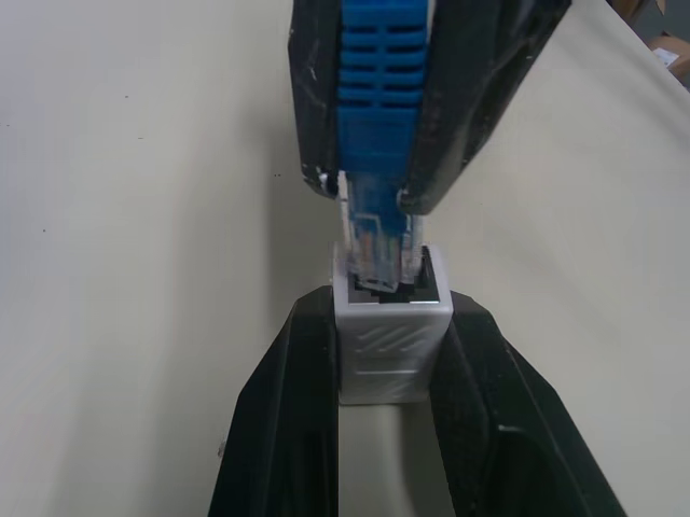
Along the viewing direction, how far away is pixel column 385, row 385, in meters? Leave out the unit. 0.085
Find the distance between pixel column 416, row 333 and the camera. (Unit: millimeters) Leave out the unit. 74
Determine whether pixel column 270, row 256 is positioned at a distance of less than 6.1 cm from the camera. No.
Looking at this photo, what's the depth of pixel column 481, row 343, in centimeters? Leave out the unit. 7.0
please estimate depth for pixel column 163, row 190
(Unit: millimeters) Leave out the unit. 127
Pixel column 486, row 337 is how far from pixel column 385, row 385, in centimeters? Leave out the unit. 2.4
